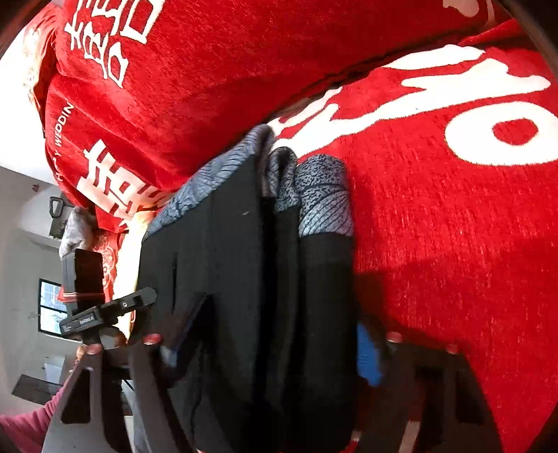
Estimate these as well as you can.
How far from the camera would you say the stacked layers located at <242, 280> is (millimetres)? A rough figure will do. about 103 mm
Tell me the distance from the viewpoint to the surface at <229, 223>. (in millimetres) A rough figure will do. about 119 mm
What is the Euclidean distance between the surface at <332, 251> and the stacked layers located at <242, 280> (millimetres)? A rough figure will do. about 45 mm
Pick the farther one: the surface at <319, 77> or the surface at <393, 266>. the surface at <319, 77>
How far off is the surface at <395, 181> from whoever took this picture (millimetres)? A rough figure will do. about 123 mm
